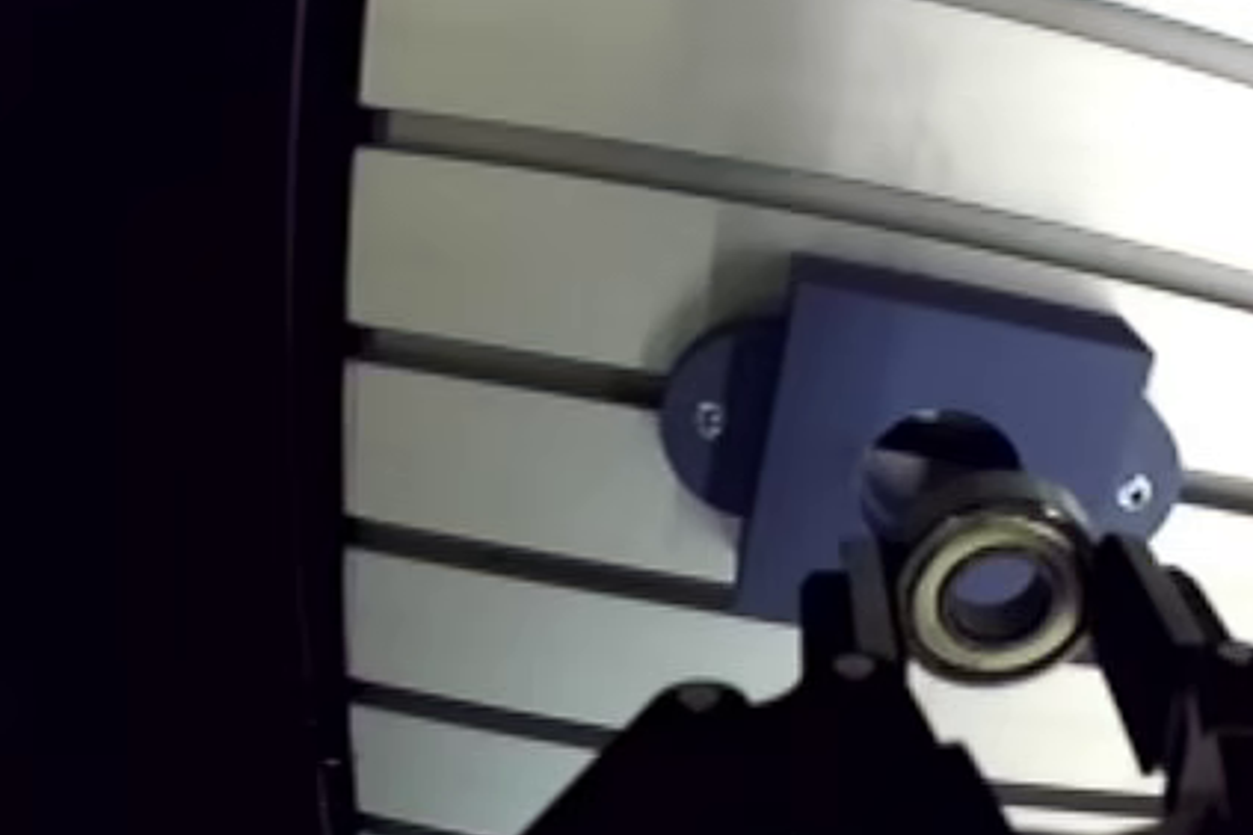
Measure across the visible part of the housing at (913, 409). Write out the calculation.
True span ≈ 10.5 cm
Edges: (671, 468), (1152, 352)
Apparent span = √((1152 − 671)² + (468 − 352)²) = 495 px
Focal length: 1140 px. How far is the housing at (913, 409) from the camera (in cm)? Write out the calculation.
Distance from the camera = focal length × true span ÷ apparent span = 1140 × 10.5 ÷ 495 = 24.2 cm
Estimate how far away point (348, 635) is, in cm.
28.0
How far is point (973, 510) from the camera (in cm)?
16.9
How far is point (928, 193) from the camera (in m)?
0.23
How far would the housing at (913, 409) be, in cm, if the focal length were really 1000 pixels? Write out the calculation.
Distance from the camera = focal length × true span ÷ apparent span = 1000 × 10.5 ÷ 495 = 21.2 cm
